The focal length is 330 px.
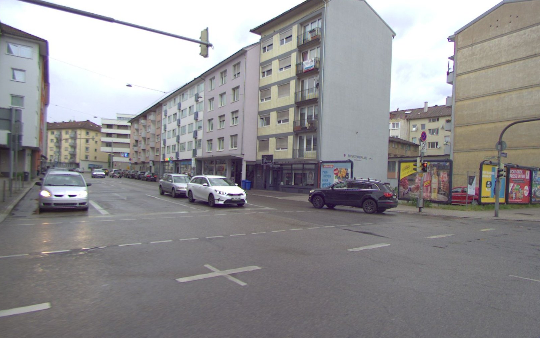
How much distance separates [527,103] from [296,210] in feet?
94.8

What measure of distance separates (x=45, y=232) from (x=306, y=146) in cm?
2625

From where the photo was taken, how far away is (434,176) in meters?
22.4

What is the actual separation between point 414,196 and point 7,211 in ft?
74.5

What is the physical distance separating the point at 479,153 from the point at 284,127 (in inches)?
825

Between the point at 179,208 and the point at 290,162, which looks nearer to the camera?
the point at 179,208

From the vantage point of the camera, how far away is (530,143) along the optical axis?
1224 inches

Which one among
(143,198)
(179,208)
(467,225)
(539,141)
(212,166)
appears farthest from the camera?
(212,166)

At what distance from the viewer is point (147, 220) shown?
11.9 metres

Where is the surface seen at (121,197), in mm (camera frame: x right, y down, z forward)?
(-9426, 1715, 21245)

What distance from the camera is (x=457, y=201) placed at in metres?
24.8

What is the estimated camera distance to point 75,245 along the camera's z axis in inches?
304

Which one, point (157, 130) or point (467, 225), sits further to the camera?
point (157, 130)

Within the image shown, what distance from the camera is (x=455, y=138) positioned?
123 feet

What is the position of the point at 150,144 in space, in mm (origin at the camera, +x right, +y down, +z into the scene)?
(-25398, -4914, 71431)

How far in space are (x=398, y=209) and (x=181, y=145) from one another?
4317cm

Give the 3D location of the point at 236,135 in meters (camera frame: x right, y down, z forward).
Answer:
(-3.99, -3.84, 40.03)

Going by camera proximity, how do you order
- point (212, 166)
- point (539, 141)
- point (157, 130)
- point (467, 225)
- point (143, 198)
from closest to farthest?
1. point (467, 225)
2. point (143, 198)
3. point (539, 141)
4. point (212, 166)
5. point (157, 130)

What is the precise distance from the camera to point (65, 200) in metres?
12.8

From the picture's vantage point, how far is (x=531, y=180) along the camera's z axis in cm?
2562

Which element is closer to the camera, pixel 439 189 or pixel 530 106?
pixel 439 189

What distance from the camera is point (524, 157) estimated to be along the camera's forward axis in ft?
103

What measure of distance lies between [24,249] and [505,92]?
39992 millimetres
